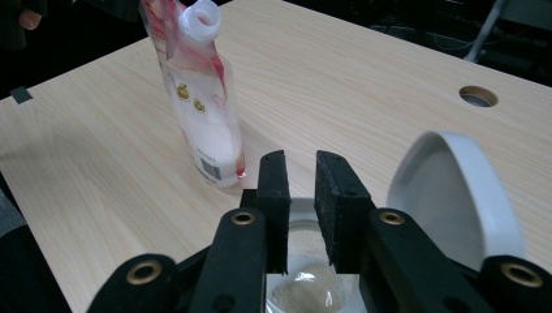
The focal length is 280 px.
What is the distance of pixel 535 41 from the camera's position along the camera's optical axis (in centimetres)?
143.5

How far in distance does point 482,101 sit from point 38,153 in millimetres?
609

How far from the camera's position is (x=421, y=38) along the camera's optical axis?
5.315 feet

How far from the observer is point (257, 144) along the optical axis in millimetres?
358

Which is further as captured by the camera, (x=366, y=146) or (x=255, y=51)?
(x=255, y=51)

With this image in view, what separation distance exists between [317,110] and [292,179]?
12.3cm

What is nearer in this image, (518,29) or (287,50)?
(287,50)

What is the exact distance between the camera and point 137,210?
0.302 metres

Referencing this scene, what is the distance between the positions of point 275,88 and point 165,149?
0.183m

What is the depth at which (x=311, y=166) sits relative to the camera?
33.0cm

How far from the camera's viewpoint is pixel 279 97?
41.6 cm

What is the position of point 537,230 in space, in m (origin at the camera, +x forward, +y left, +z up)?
(0.269, -0.250, -0.071)

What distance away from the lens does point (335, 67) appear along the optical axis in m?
0.460

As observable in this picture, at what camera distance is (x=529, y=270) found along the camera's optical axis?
58 mm

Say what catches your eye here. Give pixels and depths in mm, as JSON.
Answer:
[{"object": "container", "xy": [306, 288], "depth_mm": 241}]

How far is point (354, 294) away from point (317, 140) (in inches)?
7.22

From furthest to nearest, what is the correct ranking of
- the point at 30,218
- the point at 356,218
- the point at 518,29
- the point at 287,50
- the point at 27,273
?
the point at 518,29 > the point at 287,50 > the point at 27,273 > the point at 30,218 > the point at 356,218

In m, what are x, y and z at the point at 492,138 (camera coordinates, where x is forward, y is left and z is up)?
(0.346, -0.268, 0.021)
